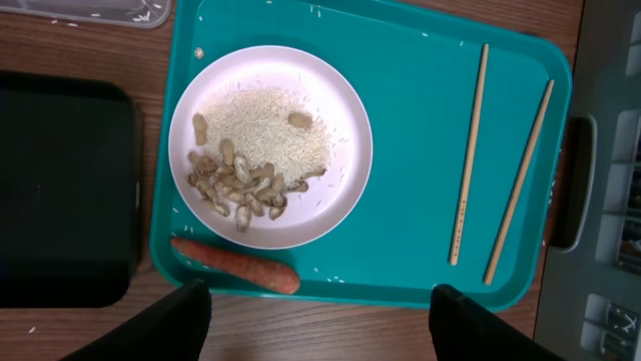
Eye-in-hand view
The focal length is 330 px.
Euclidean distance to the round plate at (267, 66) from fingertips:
25.3 cm
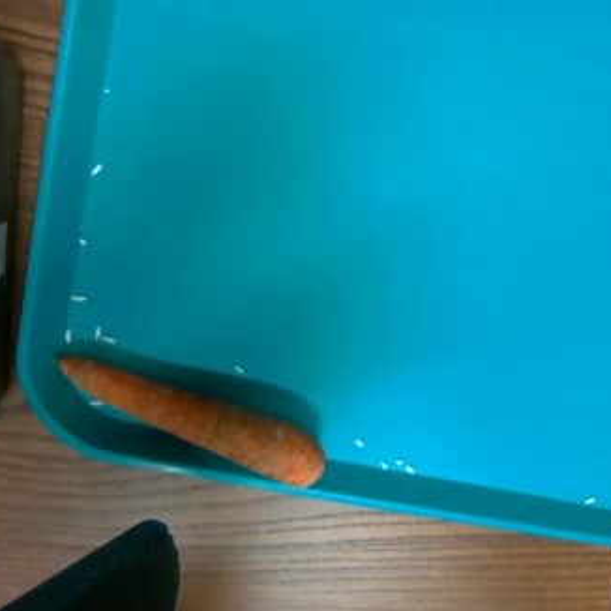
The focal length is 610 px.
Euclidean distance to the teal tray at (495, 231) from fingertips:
22.4 cm
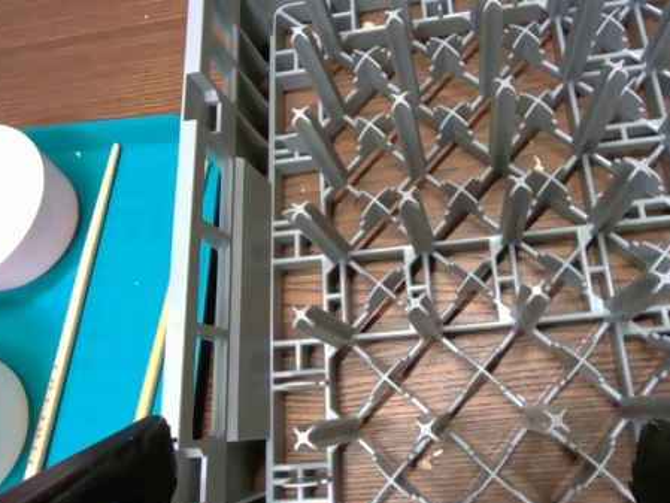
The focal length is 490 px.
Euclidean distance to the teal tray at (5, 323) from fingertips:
38.1 cm
